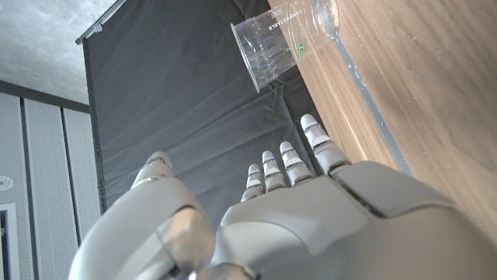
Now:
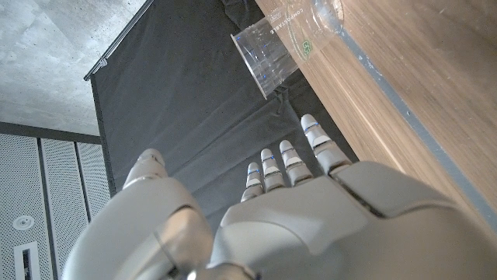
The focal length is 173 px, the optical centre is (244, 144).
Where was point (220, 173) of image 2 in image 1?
[209, 158]
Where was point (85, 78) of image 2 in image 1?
[77, 42]
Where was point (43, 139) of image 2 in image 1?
[26, 100]
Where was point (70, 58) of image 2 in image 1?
[61, 17]
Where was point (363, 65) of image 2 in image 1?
[351, 74]
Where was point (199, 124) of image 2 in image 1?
[192, 106]
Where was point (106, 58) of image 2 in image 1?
[102, 24]
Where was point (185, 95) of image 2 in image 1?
[181, 75]
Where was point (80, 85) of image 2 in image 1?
[71, 48]
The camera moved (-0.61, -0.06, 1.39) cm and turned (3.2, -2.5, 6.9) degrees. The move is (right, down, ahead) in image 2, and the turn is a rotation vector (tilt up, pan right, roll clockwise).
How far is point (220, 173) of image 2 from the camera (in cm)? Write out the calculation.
In image 1: (209, 158)
Lens distortion: small
Corrected for the turn = (209, 158) rotated by (-3.2, 2.5, -6.9) degrees = (219, 171)
Parallax in y = 171 - 173 = -2 px, too small to triangulate
Depth by eye ≈ 55.5 cm
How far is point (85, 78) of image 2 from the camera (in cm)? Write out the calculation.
In image 1: (77, 42)
Lens distortion: small, but non-square pixels can throw off triangulation
Depth by eye ≈ 100.0 cm
